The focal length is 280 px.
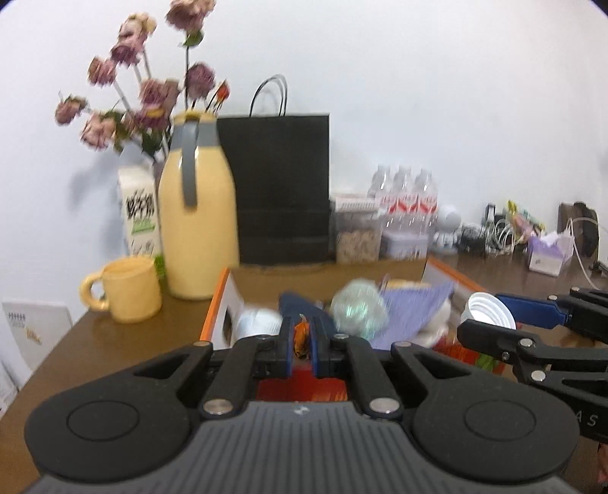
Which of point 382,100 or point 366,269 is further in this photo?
point 382,100

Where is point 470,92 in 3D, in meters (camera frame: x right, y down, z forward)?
(0.526, -0.506, 0.666)

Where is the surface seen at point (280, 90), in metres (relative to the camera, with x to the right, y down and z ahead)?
(-0.053, -0.400, 0.613)

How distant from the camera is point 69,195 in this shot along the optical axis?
59.6 centimetres

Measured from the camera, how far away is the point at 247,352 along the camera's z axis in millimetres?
88

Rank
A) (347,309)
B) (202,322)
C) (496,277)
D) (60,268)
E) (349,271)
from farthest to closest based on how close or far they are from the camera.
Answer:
(60,268), (496,277), (349,271), (202,322), (347,309)

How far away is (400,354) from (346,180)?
661mm

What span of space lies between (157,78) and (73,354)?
651mm

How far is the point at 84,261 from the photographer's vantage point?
0.66 m

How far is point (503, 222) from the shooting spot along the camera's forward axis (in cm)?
72.3

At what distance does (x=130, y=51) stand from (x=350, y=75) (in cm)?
52.7

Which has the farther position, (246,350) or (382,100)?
(382,100)

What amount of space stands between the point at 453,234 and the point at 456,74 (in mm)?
503

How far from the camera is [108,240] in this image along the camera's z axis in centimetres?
65.2

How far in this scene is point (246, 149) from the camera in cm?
55.4

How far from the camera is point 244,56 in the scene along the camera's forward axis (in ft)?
1.88

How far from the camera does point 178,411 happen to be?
52 mm

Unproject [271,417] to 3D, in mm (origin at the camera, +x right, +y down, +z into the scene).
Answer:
(-7, 36, 55)

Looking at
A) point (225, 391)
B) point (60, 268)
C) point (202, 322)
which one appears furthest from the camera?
point (60, 268)

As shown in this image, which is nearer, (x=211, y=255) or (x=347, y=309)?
(x=347, y=309)

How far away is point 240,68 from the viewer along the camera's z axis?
0.58m

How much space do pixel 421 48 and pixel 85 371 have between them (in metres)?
1.03
